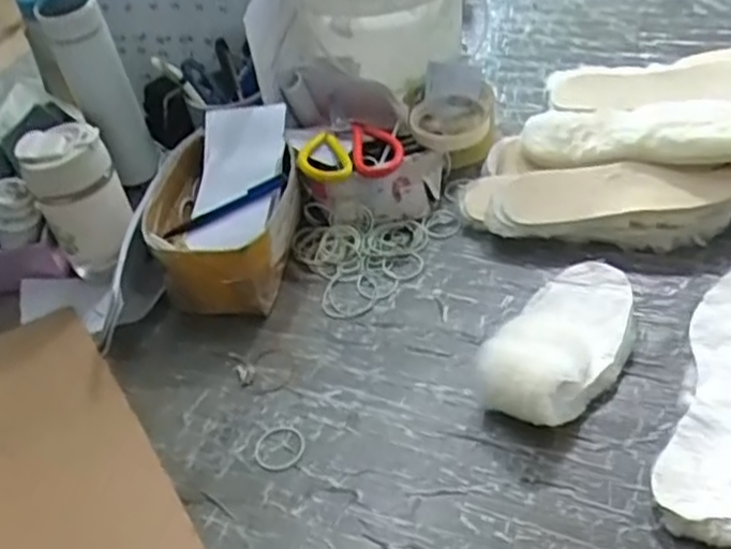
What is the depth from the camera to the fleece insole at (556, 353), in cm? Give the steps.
Edge pixels: (486, 408), (624, 274)
True size across the line of sight ≈ 16.1 cm
Size in the image = √((624 − 486)² + (408 − 274)²) = 192 px
Focal length ≈ 760 px
Depth = focal length × true size ÷ size in the image = 760 × 16.1 ÷ 192 = 63.7 cm
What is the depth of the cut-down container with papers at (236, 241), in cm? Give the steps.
Edge pixels: (221, 109), (221, 313)
True size across the line of sight ≈ 20.9 cm
Size in the image = 313 − 109 = 204 px
Depth = focal length × true size ÷ size in the image = 760 × 20.9 ÷ 204 = 77.9 cm
